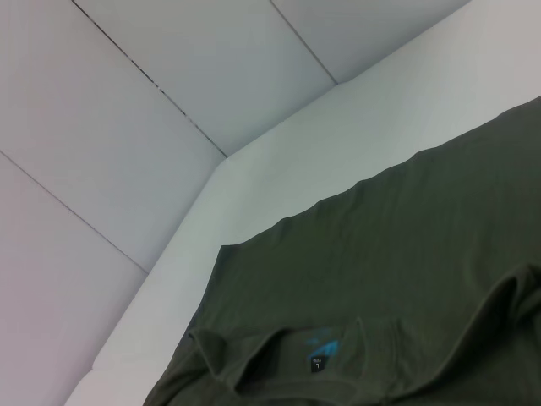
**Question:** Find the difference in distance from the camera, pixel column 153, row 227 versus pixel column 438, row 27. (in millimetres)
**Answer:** Approx. 242 millimetres

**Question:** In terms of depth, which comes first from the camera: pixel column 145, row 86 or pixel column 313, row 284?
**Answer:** Pixel column 313, row 284

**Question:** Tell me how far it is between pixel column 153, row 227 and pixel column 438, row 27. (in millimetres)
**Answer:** Approx. 669 millimetres

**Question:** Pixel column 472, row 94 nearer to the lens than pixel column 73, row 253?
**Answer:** Yes

